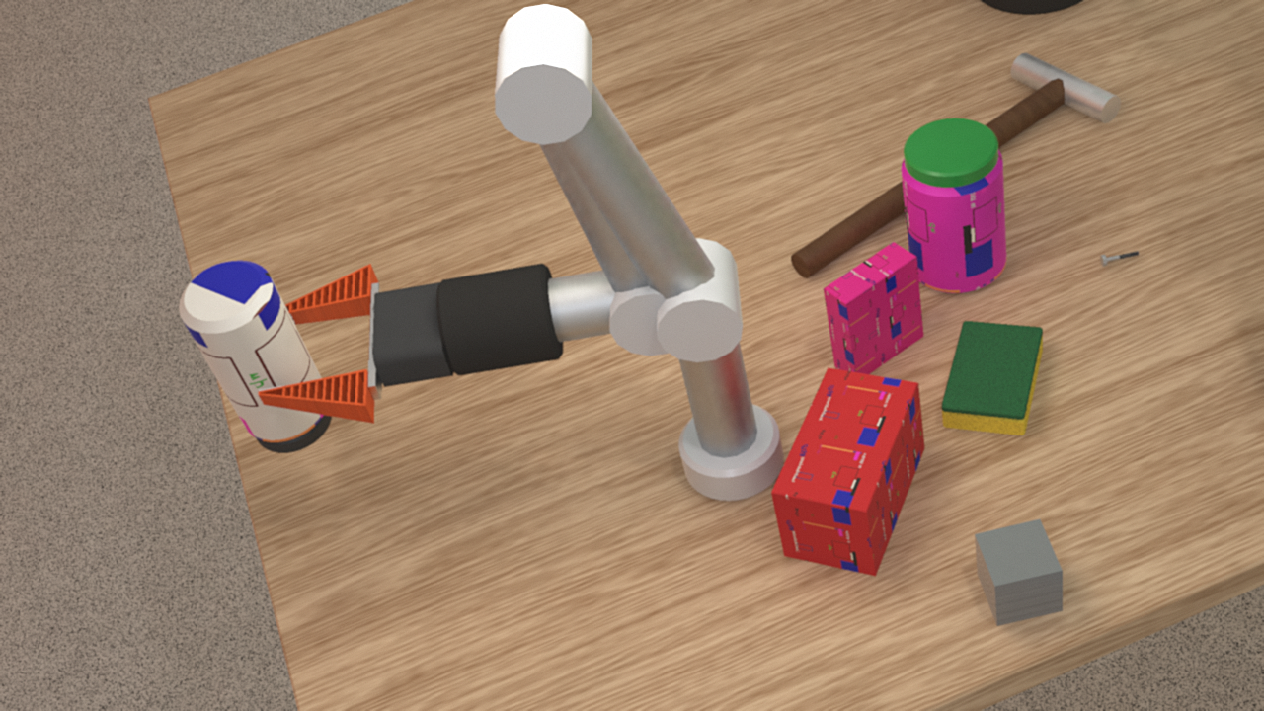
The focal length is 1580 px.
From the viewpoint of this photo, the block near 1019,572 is 3.5 ft away.
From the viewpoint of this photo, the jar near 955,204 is 4.1 ft away.
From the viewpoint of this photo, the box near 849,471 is 3.7 ft away.
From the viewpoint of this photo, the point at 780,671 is 3.6 ft away.
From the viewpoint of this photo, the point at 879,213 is 4.5 ft away.
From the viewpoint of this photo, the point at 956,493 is 3.9 ft away.
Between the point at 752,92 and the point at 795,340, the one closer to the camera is the point at 795,340.
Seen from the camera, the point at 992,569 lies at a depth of 3.5 ft.
